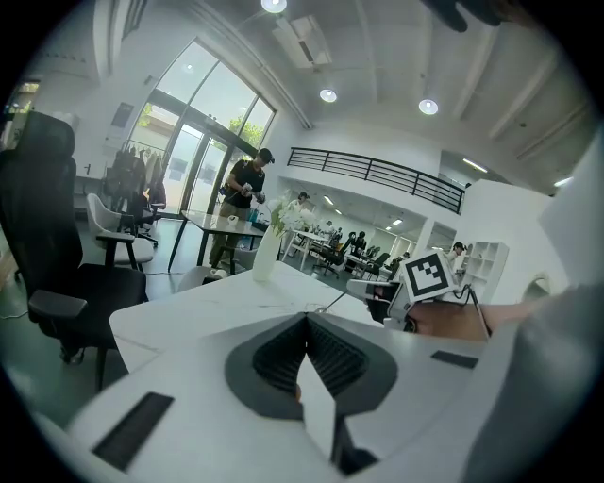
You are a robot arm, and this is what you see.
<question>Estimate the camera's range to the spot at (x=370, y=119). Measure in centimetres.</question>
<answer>374.1 cm</answer>
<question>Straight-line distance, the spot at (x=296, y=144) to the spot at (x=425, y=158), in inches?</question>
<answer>180.4 in</answer>
